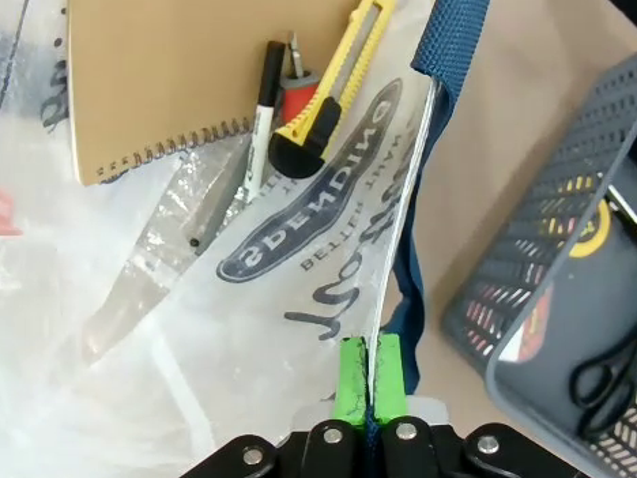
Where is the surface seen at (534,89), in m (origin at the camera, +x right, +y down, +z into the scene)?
(0.180, -0.125, 0.373)

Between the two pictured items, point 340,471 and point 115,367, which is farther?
point 115,367

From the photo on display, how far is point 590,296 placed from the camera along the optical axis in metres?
0.386

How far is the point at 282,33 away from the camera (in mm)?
280

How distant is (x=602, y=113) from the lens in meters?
0.322

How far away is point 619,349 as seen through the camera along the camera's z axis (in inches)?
15.15

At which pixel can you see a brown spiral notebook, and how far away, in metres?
(210, 30), 0.252 metres

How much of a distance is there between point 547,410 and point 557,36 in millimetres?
329

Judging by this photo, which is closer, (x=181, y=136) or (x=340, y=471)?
(x=340, y=471)

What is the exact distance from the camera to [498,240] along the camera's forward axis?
36.1cm

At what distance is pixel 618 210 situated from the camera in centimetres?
36.8

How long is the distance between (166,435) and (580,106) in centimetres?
43.0

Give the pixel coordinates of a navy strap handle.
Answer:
(440, 51)

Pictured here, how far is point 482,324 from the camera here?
0.987 ft

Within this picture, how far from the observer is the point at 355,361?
13.1cm

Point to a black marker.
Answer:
[266,106]

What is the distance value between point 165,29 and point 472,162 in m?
0.249

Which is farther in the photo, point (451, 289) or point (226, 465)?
point (451, 289)

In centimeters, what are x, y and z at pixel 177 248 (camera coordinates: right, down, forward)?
(-10.1, 0.7, 34.6)

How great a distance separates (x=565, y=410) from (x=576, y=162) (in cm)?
22.5
